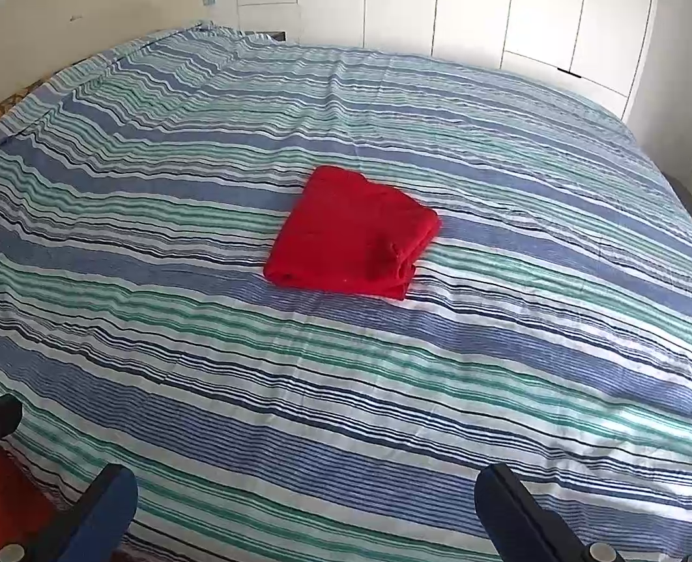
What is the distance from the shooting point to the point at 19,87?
79.1 centimetres

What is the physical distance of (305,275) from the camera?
1.660 ft

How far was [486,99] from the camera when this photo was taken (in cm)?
108.4

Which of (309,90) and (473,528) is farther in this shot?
(309,90)

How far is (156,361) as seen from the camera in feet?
1.354

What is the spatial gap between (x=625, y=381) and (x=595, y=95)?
215.3 centimetres

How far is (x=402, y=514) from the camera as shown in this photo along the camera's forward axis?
0.301m

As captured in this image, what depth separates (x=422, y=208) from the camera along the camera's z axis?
0.605 metres

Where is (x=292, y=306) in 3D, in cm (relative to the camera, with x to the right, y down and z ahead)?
(-6.4, 3.0, 48.2)

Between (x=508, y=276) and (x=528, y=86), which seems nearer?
(x=508, y=276)

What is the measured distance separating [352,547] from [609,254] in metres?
0.609

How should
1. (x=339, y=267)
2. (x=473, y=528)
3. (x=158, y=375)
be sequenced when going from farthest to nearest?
(x=339, y=267), (x=158, y=375), (x=473, y=528)

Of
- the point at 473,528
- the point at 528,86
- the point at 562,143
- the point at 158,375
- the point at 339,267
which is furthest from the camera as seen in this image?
the point at 528,86

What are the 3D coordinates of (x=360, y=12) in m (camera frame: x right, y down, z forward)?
(0.133, -1.661, 2.075)

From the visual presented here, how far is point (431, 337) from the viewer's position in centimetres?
45.7

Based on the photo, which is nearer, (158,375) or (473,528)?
(473,528)

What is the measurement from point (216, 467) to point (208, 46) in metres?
1.557

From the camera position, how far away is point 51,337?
43.0 centimetres

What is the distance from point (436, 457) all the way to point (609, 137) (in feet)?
4.053

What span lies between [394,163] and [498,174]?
0.205 m

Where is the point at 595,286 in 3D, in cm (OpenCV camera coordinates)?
(37.9, -0.9, 53.2)

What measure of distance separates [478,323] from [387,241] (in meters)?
0.165

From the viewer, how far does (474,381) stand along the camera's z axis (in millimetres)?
413
